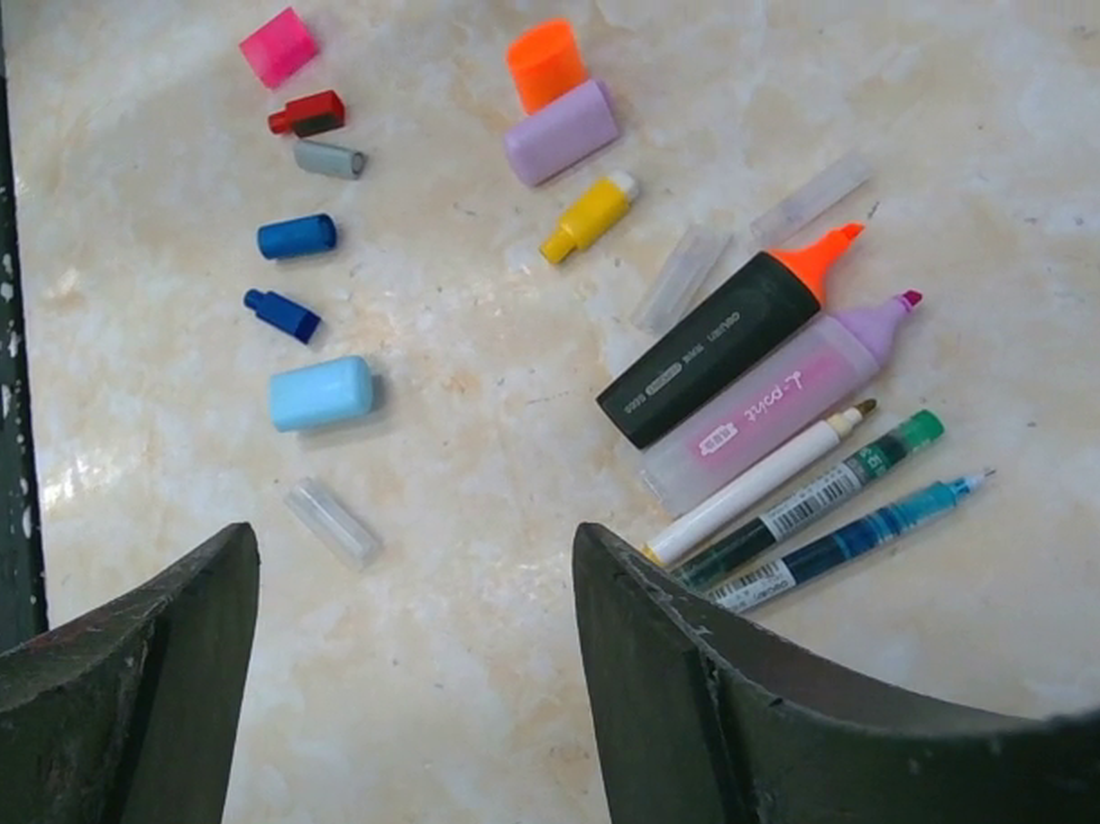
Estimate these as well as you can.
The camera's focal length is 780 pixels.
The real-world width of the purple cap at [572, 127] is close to 2.2 cm.
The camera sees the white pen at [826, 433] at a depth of 24.0 cm.
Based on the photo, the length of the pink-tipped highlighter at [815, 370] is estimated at 10.1 cm.
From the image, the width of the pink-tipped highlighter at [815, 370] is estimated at 2.4 cm.
